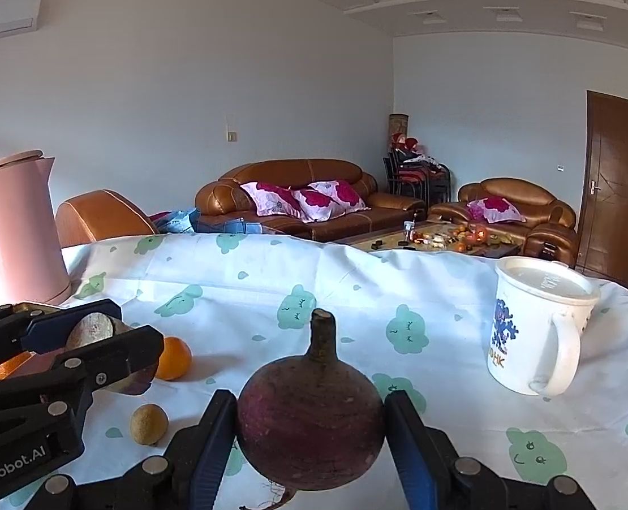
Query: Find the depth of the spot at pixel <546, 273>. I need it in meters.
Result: The spot at pixel <546, 273> sits about 0.267 m away.
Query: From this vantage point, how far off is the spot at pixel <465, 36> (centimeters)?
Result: 350.9 cm, roughly.
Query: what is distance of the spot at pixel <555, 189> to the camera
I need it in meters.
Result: Roughly 3.203 m from the viewpoint.
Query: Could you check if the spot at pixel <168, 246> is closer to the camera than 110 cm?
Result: Yes
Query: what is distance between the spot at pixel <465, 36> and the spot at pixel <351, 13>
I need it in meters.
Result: Somewhere around 1.452 m.
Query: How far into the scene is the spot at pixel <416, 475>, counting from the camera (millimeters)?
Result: About 72 mm from the camera.
